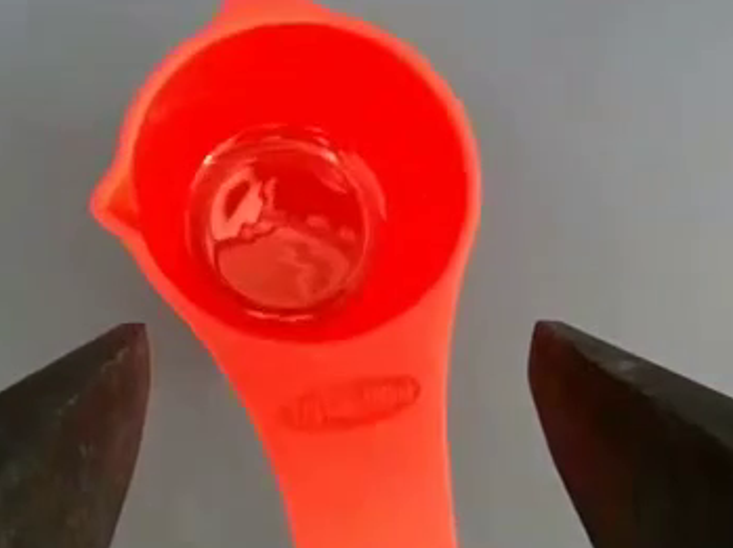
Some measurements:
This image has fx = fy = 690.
In the pointing direction, the distance still to close between the jaws and the larger orange plastic scoop is 3.2 inches.
Lining my fingers up with the larger orange plastic scoop takes a sideways move of 0.4 inches left.
